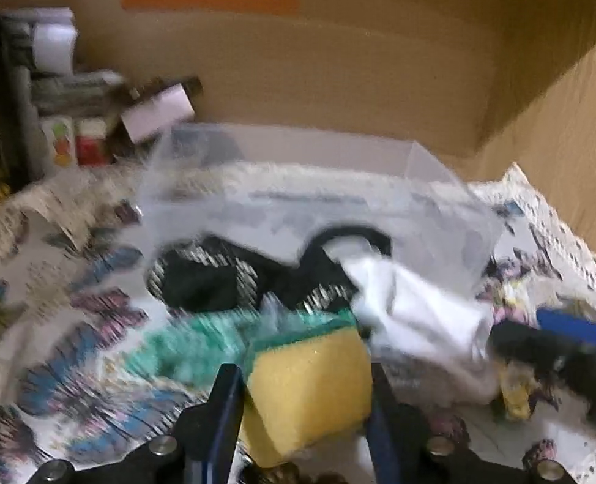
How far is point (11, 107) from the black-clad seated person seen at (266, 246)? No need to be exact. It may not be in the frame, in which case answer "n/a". n/a
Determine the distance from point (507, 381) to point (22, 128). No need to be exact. 16 inches.
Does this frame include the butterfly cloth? Yes.
